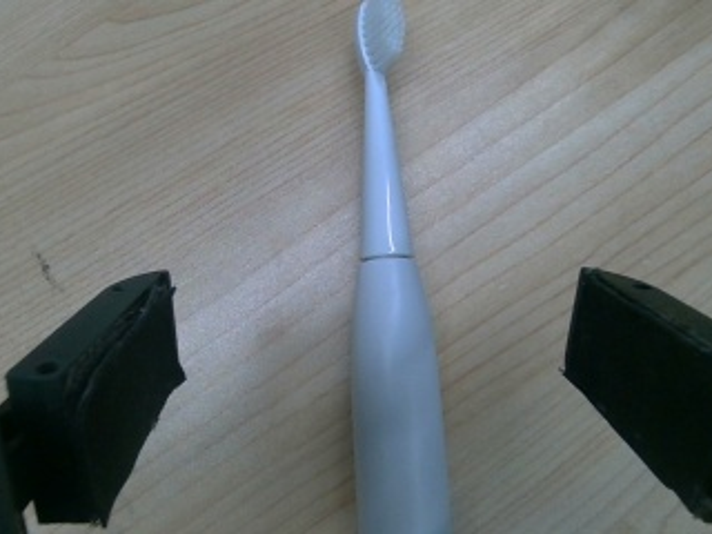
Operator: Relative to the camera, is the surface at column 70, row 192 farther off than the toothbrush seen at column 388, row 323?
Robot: yes
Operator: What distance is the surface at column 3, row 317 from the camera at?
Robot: I'd estimate 152 millimetres.
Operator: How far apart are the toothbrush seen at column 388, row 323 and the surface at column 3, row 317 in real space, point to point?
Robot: ~128 millimetres
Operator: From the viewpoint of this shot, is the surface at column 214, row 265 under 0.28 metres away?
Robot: yes
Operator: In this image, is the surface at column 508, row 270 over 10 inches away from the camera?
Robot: no
